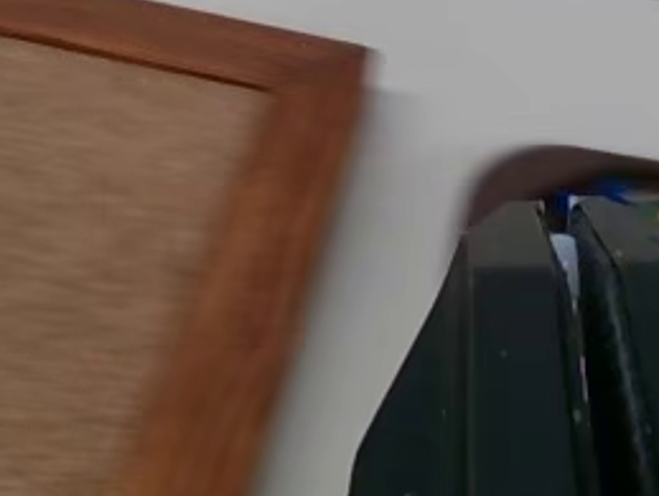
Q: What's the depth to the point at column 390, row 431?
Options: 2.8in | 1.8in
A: 2.8in
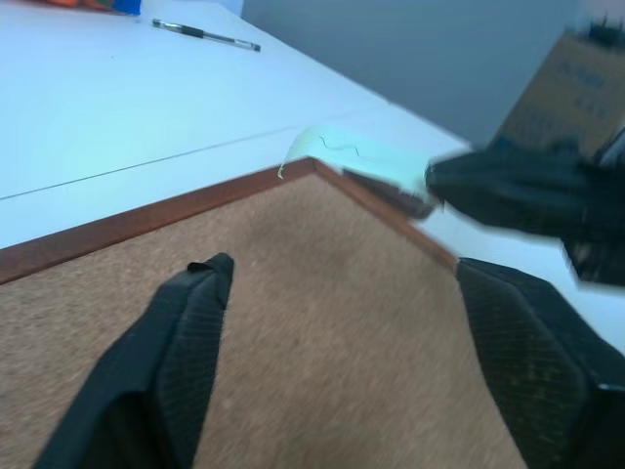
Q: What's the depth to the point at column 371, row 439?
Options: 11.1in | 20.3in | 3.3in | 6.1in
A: 6.1in
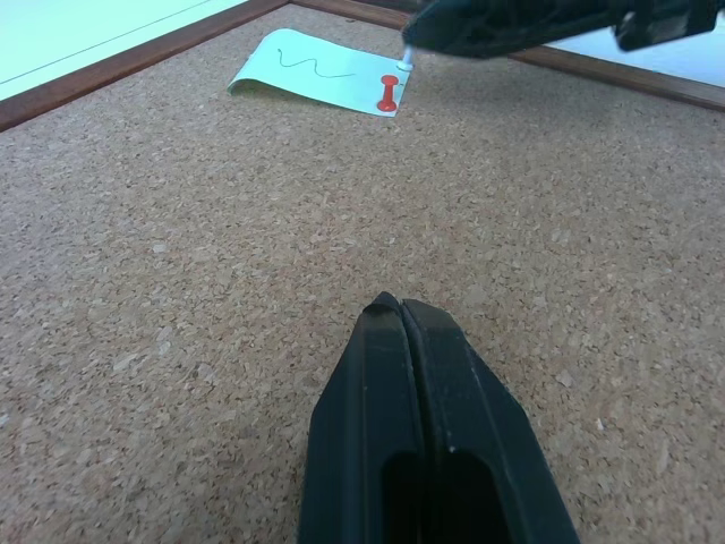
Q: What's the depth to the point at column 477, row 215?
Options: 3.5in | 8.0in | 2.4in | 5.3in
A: 5.3in
